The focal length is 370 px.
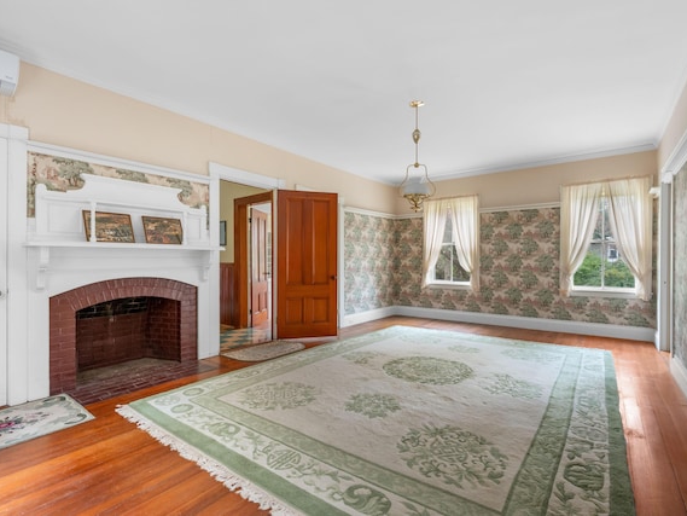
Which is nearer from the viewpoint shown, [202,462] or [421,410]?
[202,462]

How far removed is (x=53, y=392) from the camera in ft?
10.4

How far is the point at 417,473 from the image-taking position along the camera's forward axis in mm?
2047

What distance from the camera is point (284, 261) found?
17.6ft

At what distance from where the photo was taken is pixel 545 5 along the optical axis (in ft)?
8.06

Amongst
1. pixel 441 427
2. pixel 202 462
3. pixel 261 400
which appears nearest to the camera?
pixel 202 462

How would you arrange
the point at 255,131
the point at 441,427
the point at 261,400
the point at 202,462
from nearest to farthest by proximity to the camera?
the point at 202,462, the point at 441,427, the point at 261,400, the point at 255,131

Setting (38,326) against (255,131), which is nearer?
(38,326)

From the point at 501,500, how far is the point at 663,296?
175 inches

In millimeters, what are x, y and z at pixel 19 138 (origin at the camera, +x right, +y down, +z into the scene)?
(-2675, -990, 3028)

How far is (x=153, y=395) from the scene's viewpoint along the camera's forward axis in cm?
317

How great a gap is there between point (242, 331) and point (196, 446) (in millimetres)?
3898

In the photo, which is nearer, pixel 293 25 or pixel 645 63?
pixel 293 25

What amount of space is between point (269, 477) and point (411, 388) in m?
1.70

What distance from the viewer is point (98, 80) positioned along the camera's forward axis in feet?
11.3

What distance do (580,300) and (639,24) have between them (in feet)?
14.2

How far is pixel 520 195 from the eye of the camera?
639 centimetres

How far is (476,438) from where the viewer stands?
2.44 m

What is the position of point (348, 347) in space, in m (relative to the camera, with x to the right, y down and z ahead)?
(0.07, 1.20, 4.93)

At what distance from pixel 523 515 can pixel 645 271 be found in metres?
5.12

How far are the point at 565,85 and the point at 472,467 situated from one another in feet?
11.6

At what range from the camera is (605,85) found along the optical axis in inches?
140

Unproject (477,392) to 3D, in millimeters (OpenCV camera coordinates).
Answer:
(1202, 1201, 3278)
